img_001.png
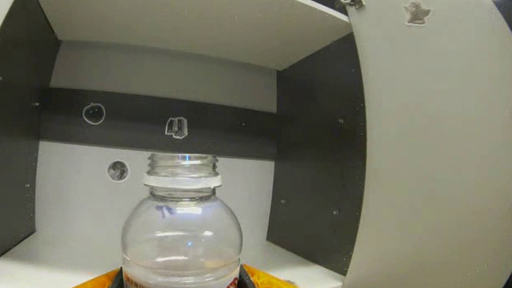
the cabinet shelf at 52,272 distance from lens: 8.7 inches
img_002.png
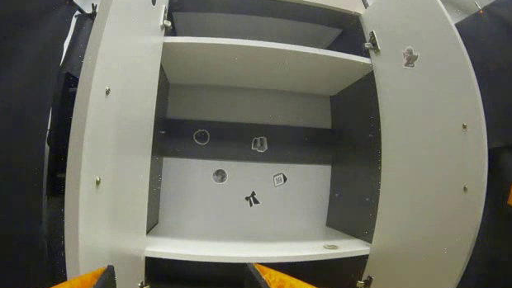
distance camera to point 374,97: 21.6 inches
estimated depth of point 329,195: 29.6 inches
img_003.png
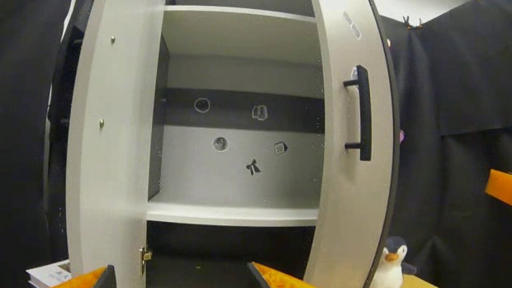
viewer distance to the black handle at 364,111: 15.3 inches
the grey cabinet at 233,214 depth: 18.4 inches
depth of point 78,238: 6.5 inches
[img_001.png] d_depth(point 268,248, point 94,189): 3.7 inches
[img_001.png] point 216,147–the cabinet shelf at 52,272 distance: 15.0 inches
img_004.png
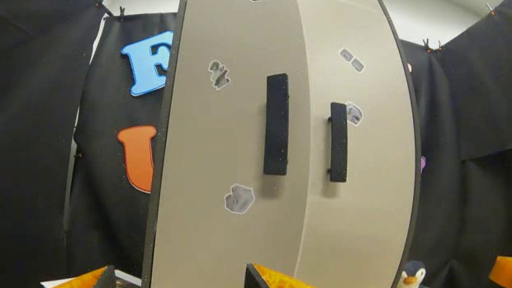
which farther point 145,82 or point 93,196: Point 145,82
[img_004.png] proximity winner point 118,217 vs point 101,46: Point 118,217
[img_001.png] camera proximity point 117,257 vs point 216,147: Point 117,257
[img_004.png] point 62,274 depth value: 29.3 inches
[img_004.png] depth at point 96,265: 32.0 inches
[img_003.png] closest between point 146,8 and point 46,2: Point 146,8
